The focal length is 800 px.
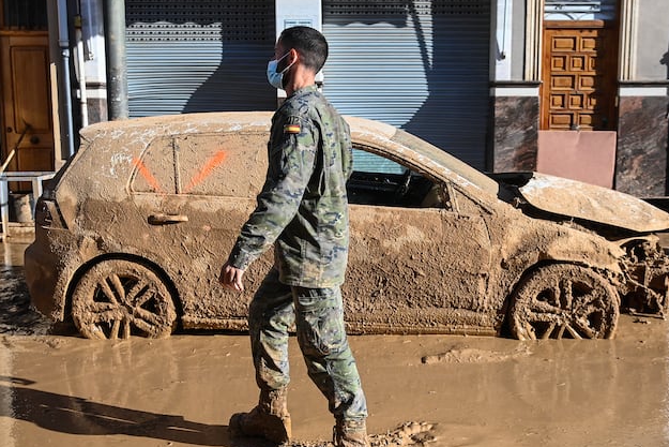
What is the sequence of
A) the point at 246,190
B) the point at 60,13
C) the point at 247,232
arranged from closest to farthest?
the point at 247,232 < the point at 246,190 < the point at 60,13

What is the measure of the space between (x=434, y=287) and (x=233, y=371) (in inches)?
55.3

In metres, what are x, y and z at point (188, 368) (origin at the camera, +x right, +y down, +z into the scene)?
(-0.90, 0.89, 4.91)

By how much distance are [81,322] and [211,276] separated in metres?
0.95

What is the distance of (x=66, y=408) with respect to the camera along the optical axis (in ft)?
14.2

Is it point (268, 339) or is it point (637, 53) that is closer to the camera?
point (268, 339)

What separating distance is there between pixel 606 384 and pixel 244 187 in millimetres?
2523

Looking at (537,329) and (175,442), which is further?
(537,329)

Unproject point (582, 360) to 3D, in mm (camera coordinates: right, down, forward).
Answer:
(1535, 847, 4991)

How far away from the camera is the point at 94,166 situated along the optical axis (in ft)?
17.5

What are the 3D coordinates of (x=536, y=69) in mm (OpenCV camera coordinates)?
(2638, -2011, 10467)

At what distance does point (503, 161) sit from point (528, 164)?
0.32 meters

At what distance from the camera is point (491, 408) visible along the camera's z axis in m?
4.30

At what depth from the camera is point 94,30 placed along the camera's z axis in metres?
10.4

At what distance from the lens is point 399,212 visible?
521 cm

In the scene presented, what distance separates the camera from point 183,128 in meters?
5.38

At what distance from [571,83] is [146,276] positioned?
740cm

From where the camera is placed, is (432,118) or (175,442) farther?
(432,118)

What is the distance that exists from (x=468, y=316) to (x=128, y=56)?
7412 mm

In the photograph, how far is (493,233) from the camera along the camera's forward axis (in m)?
5.19

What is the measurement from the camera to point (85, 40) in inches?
408

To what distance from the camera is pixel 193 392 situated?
4534mm

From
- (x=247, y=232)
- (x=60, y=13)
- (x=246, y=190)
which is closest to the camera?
(x=247, y=232)
